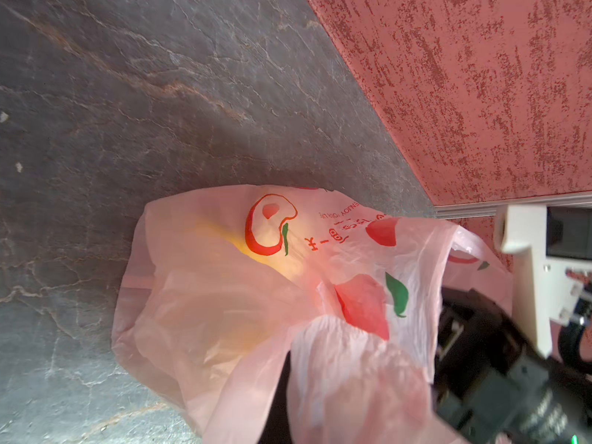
Q: Kindly provide the distance between pixel (439, 43) and pixel (216, 165). [centimetres] Format: JSON
A: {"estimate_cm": 42.5}
Q: How far is pixel (276, 182) located from pixel (499, 155)? [centimetres] Format: JSON
A: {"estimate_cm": 59.4}
Q: How far away from the viewer does pixel (439, 43) sit? [centimetres] Format: JSON
A: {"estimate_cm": 41.6}
Q: Range to pixel (202, 151)? [centimetres] Format: JSON
A: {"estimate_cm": 25.1}
Q: what is distance of pixel (485, 86) to the camera
[centimetres] Format: JSON
A: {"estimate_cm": 45.6}
Q: Give the depth of pixel (23, 95) relative to the camera. [centimetres] Format: JSON
A: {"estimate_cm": 16.5}
Q: Tell me: pixel (276, 182) or pixel (216, 165), which is nearer the camera? Format: JSON
A: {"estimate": "pixel (216, 165)"}
